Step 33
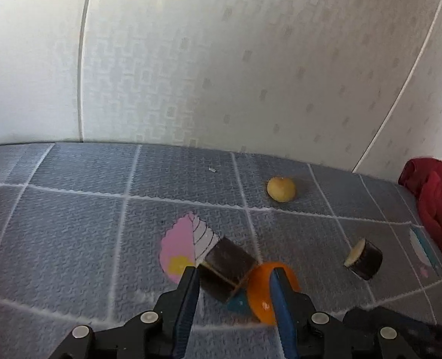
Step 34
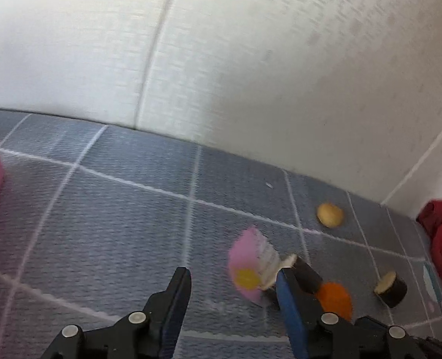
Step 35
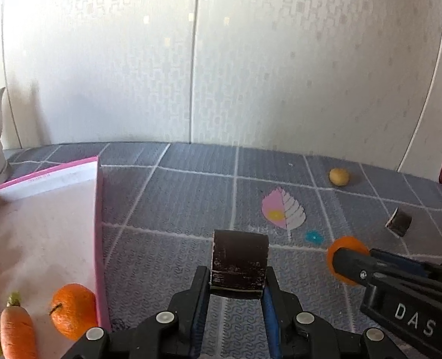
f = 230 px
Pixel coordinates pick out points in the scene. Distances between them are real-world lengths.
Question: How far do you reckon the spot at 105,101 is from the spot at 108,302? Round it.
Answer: 31 centimeters.

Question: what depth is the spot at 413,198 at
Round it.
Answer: 29 centimeters.

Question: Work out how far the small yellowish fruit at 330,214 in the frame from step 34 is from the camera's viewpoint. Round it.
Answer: 22 centimeters.

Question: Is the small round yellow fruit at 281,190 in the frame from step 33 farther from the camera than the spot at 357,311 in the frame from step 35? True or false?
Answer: True.

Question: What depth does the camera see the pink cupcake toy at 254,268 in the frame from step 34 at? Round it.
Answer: 16 centimeters.

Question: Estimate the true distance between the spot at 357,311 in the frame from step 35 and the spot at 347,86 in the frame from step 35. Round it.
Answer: 31 centimeters.

